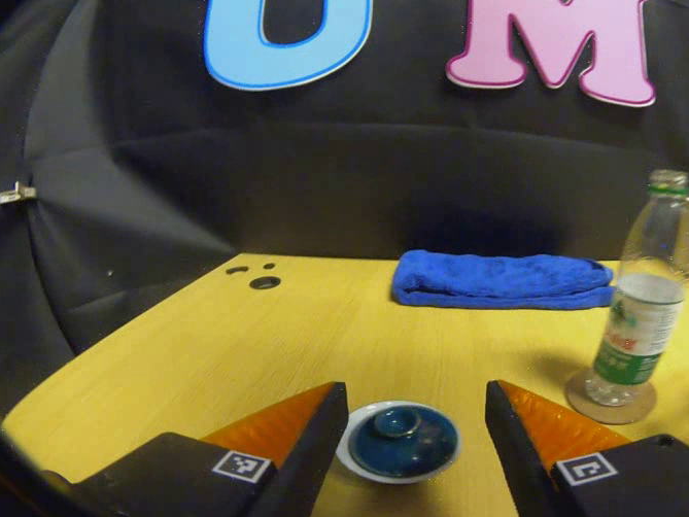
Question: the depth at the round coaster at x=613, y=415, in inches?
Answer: Looks like 6.9 inches.

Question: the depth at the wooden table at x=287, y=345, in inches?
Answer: Looks like 14.7 inches.

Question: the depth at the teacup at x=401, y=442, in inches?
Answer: Looks like 6.4 inches.

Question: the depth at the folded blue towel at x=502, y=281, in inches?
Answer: Looks like 17.6 inches.

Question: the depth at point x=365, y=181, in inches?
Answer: Looks like 20.2 inches.

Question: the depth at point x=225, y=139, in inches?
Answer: Looks like 20.3 inches.

